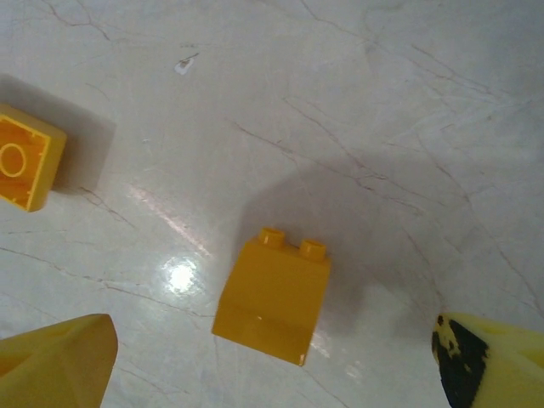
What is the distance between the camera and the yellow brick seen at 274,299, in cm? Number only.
11
